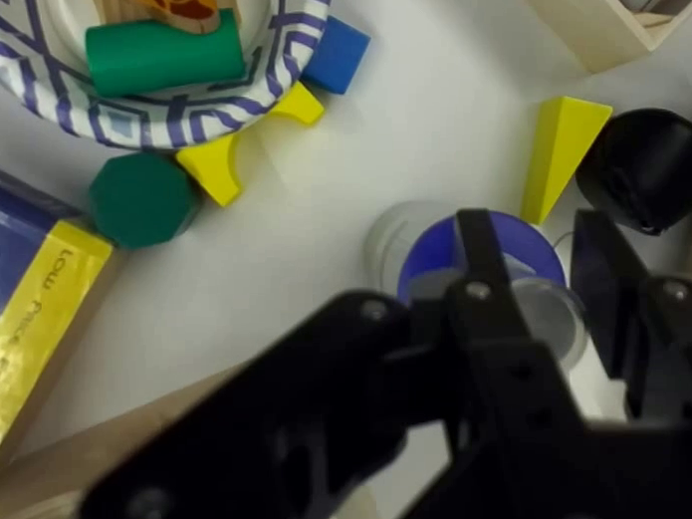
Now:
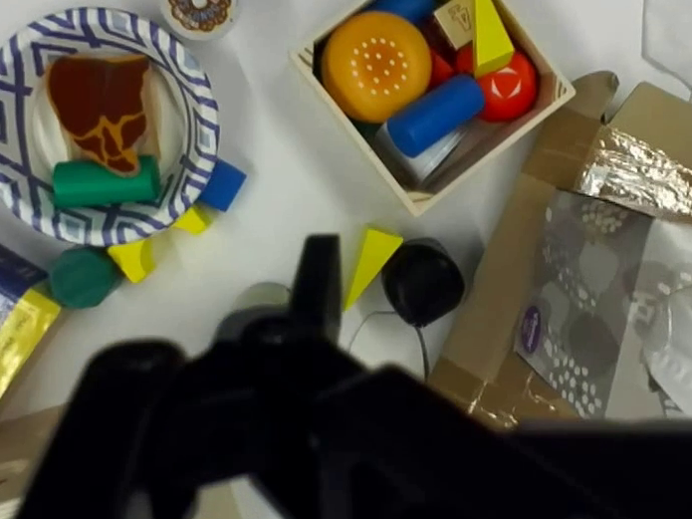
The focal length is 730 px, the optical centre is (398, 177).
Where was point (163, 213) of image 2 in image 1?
[260, 89]
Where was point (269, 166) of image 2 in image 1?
[395, 29]
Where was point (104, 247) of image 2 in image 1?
[172, 150]
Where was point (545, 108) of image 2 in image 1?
out of view
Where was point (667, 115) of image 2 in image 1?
out of view
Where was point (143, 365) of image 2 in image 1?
on the gripper
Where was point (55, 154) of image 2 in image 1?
[81, 23]
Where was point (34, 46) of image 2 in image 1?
out of view
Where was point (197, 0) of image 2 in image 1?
out of view
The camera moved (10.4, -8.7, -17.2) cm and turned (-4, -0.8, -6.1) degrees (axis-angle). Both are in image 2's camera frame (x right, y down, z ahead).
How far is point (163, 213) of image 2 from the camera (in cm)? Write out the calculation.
In image 1: (260, 89)
Lens distortion: small
Corrected for the turn = (260, 89) rotated by (4, 0.8, 6.1) degrees = (282, 23)
Disparity in y = 23 - 213 = -190 px
Pixels from centre = 23 - 177 = -154 px
Depth = (focal length × move down - pixels from centre × move ahead) / disparity = (730 × (-8.7) - (-154) × (-17.2)) / (-190) = (-6351 - 2648.8) / (-190) = -8999.8 / (-190) = 47.4 cm
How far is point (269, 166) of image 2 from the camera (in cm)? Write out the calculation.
In image 1: (395, 29)
Lens distortion: small
Corrected for the turn = (395, 29) rotated by (4, 0.8, 6.1) degrees = (424, -24)
Disparity in y = -24 - 166 = -190 px
Pixels from centre = -24 - 177 = -201 px
Depth = (focal length × move down - pixels from centre × move ahead) / disparity = (730 × (-8.7) - (-201) × (-17.2)) / (-190) = (-6351 - 3457.2) / (-190) = -9808.2 / (-190) = 51.6 cm
